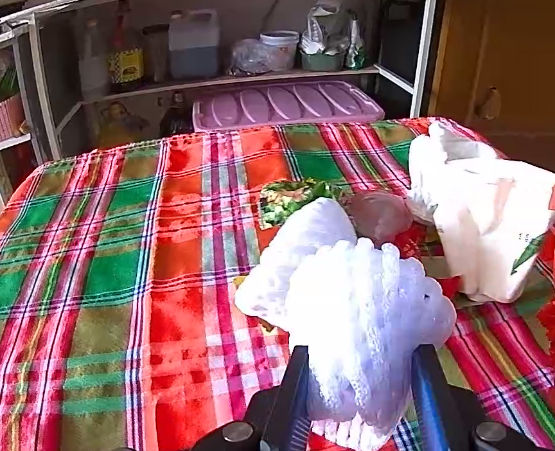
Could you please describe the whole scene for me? A dark two-fingered gripper is at a white, knitted-looking item above a table covered with a colourful plaid cloth. Other items, including a white package with a green leaf-like print, lie nearby on the cloth. Behind the table, shelves hold bottles, containers and a purple ridged plastic item.
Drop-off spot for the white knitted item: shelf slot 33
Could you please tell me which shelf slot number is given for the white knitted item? Shelf slot 33
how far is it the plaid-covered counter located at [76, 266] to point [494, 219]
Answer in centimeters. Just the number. 30.7
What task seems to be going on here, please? The gripper seems to be grasping or handling a white, knitted-looking item at the table.
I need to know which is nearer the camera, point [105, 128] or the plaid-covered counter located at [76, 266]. plaid-covered counter located at [76, 266]
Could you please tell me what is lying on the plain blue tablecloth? The tablecloth is actually a multicoloured plaid rather than plain blue, and a white knitted-looking item and a white package are among the things on it.
